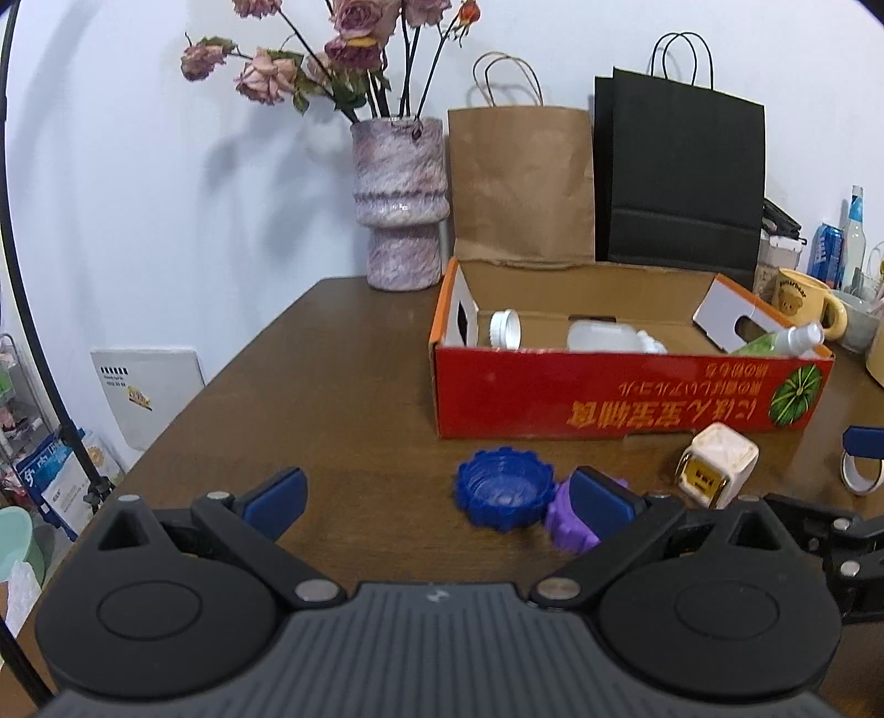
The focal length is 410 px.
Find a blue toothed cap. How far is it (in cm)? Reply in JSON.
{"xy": [504, 489], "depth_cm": 21.7}
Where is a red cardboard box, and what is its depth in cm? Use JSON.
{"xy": [630, 395], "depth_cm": 24.9}
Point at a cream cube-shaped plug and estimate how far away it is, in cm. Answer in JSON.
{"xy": [716, 464], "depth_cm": 19.5}
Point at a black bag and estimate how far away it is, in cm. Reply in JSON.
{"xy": [685, 177], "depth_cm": 44.7}
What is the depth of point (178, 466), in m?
0.255
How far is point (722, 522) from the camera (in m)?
0.074
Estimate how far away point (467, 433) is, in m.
0.278
